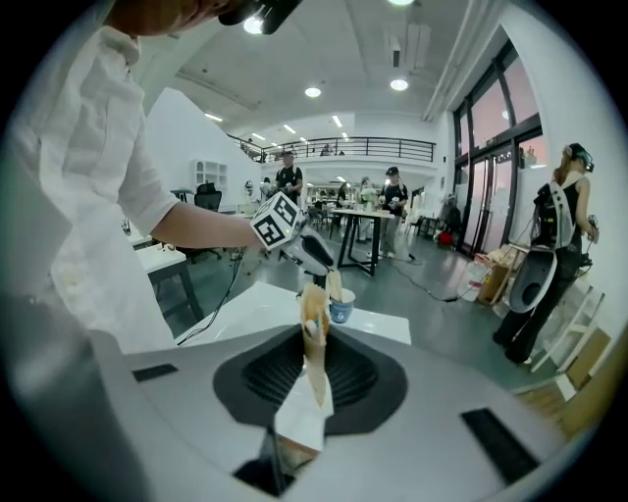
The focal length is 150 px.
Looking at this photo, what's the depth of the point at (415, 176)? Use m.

Approximately 4.588 meters.

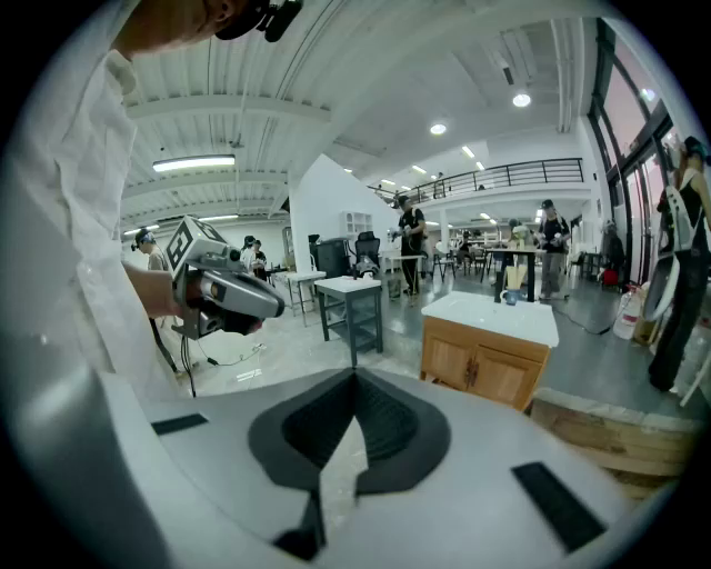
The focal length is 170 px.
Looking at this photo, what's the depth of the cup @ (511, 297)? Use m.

Approximately 0.707 meters.

